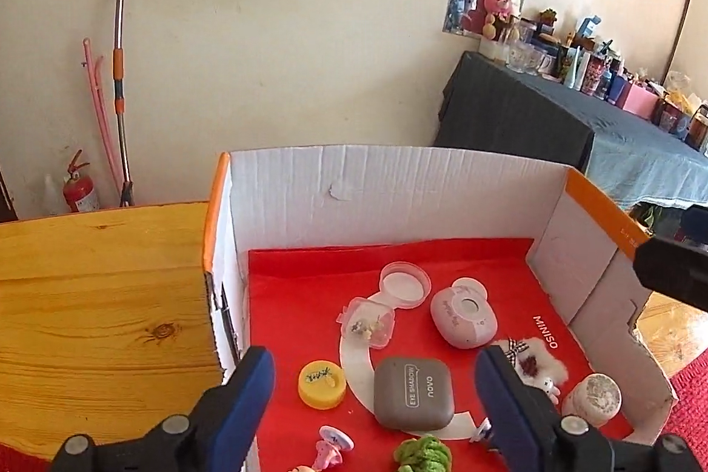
Would the gripper, opening to 6.1 centimetres, be wide enough for the yellow tin at column 322, row 382? (Y/N) -> Y.
Toward the pink round case at column 464, row 321: must the yellow tin at column 322, row 382 shift left or right in the frame? -> Right.
On screen, is the white cardboard box at column 393, row 174 positioned down or up compared with the grey eye-shadow case at column 412, row 394? -> Up.
For moving the yellow tin at column 322, row 382 to the white cardboard box at column 393, row 174, state the direction in the image: up or down. -> Up.
